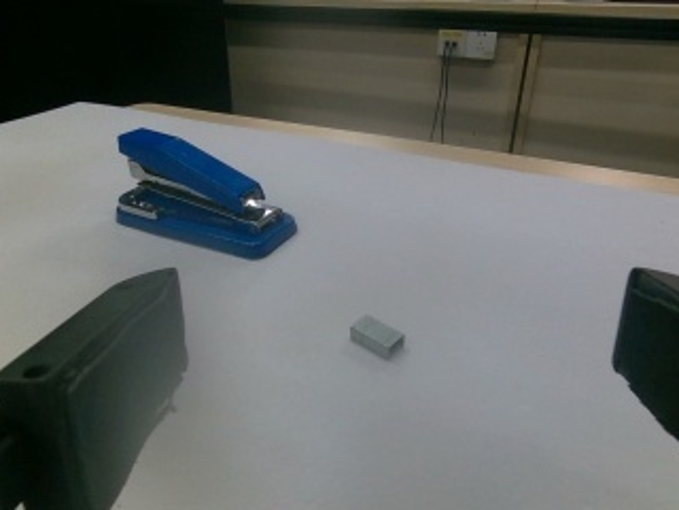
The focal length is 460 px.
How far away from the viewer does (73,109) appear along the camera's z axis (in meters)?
0.620

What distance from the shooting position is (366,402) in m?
0.196

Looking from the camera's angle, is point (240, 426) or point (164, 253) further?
point (164, 253)

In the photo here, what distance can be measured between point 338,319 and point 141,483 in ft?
0.372

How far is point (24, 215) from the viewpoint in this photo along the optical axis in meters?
0.358

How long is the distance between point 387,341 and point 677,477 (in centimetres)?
12.2

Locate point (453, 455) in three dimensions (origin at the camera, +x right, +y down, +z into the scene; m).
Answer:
(0.043, 0.076, 0.173)

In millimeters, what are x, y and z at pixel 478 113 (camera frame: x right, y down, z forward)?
(446, -451, 1457)

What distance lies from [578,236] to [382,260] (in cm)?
13.4

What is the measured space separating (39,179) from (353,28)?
50.08 inches

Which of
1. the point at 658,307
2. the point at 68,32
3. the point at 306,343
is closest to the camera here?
the point at 658,307

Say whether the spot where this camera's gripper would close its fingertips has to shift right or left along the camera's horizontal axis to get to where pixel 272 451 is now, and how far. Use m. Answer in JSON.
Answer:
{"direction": "left", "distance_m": 0.038}

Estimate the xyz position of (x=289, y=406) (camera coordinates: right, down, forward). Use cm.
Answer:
(-2.1, 6.4, 19.6)

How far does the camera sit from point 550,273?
0.271 m

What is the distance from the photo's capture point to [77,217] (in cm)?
35.1

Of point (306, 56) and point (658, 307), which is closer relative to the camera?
point (658, 307)

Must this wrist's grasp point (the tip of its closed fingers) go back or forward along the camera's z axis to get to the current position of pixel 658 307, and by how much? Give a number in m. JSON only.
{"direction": "back", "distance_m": 0.037}

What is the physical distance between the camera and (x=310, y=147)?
0.465 meters

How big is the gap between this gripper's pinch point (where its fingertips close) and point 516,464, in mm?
106

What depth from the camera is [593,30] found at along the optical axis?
4.035ft

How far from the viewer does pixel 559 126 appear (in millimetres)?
1386

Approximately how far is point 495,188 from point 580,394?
21.3 cm

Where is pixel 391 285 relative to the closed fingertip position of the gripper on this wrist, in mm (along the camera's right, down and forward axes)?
(17, 11, 154)

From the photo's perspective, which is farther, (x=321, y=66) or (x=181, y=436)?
(x=321, y=66)

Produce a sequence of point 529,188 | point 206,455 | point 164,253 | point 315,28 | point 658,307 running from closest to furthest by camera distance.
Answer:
point 658,307 < point 206,455 < point 164,253 < point 529,188 < point 315,28

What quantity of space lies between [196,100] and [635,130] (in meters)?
1.263

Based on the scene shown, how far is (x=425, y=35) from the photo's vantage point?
54.77 inches
